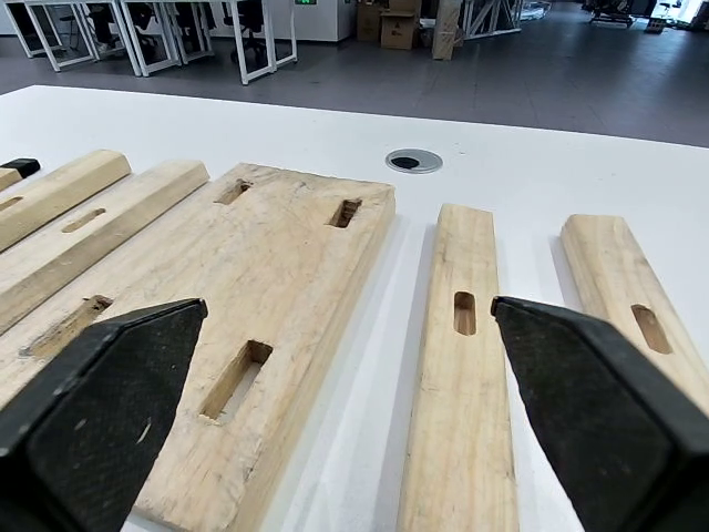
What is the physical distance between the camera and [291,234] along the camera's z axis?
0.212 meters

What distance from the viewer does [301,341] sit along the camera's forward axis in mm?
152

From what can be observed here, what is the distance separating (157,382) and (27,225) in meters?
0.268

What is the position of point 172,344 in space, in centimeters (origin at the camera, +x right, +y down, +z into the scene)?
(-4.3, 1.4, 8.1)

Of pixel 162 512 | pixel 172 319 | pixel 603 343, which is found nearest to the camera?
pixel 603 343

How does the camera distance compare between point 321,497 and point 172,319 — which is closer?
point 172,319

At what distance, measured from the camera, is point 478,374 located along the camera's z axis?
0.145 meters

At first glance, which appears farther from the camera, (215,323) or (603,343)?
(215,323)

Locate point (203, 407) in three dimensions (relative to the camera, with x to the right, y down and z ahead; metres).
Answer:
(-0.057, 0.046, 0.130)

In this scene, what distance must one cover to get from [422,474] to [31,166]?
43.3 centimetres

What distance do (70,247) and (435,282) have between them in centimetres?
22.1

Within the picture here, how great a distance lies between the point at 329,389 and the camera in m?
0.163

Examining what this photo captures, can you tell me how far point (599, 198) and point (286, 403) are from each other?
1.035ft

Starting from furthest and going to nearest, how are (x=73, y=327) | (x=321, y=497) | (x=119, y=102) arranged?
(x=119, y=102) > (x=73, y=327) > (x=321, y=497)

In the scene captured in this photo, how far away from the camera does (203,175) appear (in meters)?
0.302

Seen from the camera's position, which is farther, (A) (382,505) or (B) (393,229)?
(B) (393,229)

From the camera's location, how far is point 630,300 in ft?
0.575

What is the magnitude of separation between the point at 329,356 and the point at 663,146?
458 mm

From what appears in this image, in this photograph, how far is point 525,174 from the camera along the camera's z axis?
327 mm

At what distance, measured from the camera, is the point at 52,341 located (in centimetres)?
15.4

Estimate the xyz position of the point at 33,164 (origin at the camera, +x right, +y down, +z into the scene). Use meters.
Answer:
(-0.310, -0.120, 0.324)

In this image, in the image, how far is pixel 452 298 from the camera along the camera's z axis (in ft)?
0.582

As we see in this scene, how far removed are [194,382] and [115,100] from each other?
56.3cm
